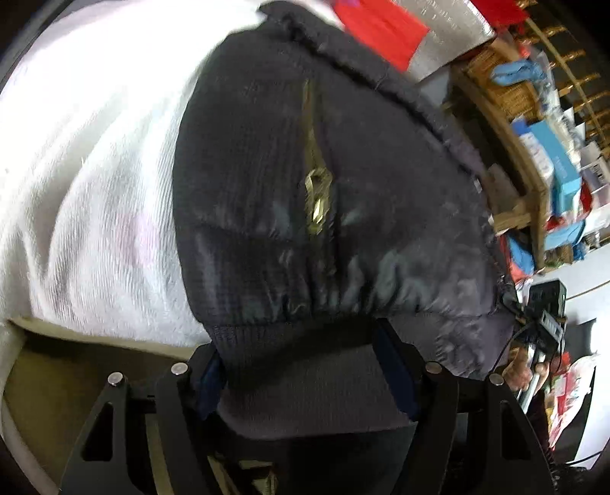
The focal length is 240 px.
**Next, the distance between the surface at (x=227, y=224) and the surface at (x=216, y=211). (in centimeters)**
0.8

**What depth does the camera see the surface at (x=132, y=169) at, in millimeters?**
85

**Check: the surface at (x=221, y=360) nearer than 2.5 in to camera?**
No

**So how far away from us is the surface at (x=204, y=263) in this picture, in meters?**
0.085

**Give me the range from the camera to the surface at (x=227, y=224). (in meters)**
0.094

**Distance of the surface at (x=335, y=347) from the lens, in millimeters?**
107

